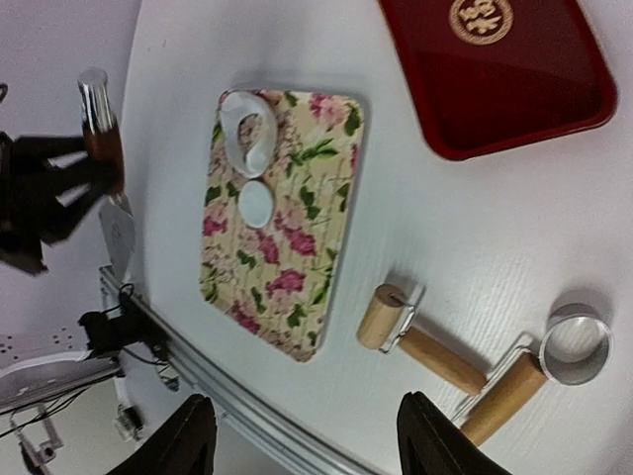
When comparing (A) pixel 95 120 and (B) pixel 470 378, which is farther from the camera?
(B) pixel 470 378

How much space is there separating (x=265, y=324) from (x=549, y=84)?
0.41m

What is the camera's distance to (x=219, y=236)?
0.46 m

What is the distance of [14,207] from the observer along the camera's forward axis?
6.33 inches

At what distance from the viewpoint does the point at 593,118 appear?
0.18 m

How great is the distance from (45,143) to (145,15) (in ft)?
1.80

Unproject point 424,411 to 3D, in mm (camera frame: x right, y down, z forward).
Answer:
(31, 47, 81)

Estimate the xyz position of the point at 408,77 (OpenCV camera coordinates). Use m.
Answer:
(0.086, -0.138, 0.264)

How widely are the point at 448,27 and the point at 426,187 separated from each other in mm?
147

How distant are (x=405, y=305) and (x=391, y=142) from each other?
146 millimetres

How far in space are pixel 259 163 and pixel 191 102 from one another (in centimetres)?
19.3

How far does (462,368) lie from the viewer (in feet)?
0.85

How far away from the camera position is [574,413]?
0.22 meters

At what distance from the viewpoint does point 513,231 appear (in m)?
0.24

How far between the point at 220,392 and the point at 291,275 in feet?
0.90

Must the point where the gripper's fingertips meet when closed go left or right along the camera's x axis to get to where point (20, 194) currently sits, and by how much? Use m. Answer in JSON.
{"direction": "left", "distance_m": 0.190}

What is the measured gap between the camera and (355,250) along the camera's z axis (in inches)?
13.25

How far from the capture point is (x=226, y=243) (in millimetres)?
448

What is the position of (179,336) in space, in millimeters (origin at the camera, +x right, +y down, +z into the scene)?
(-236, 180, 574)

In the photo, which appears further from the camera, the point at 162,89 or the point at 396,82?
the point at 162,89

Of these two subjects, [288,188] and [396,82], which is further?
[288,188]

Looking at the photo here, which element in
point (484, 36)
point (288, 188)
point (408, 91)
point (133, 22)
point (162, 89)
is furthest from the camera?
point (133, 22)

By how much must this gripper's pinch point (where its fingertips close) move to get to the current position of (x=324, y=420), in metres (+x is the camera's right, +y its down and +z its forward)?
(0.018, 0.182, 0.300)

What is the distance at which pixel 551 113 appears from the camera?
8.15 inches

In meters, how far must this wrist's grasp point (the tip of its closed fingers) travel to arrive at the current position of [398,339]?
0.23

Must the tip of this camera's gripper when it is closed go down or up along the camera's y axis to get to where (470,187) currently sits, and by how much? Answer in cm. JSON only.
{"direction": "up", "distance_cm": 9.3}

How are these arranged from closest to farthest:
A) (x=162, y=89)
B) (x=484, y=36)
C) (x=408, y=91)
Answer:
1. (x=484, y=36)
2. (x=408, y=91)
3. (x=162, y=89)
